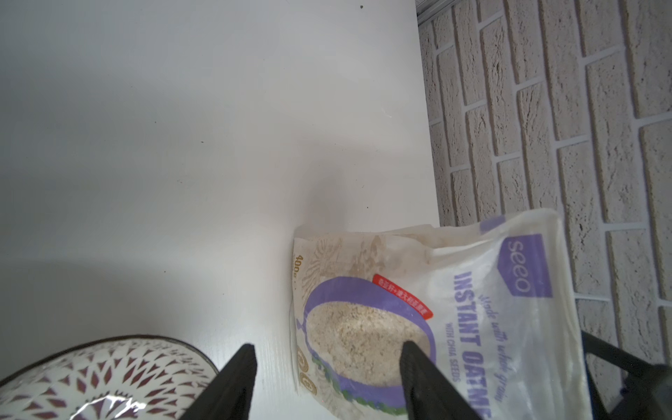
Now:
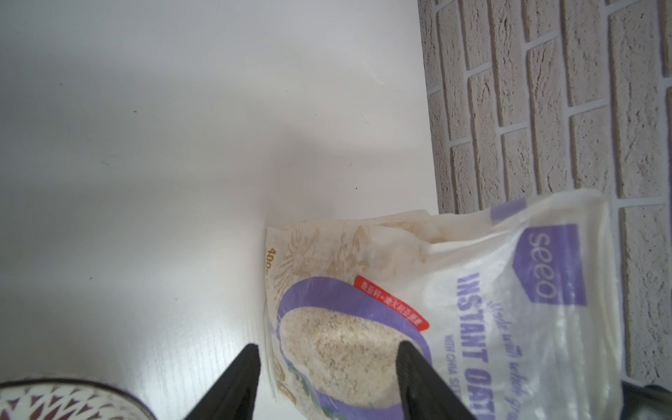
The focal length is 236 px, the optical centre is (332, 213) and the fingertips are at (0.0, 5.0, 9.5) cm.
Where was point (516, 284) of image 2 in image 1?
[500, 281]
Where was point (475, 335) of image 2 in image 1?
[470, 323]
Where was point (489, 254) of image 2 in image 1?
[478, 257]
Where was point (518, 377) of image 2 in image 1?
[504, 357]
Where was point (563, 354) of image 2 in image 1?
[538, 337]
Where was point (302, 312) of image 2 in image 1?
[328, 306]
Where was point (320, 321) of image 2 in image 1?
[343, 313]
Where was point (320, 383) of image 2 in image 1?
[341, 367]
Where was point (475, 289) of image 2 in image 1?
[468, 285]
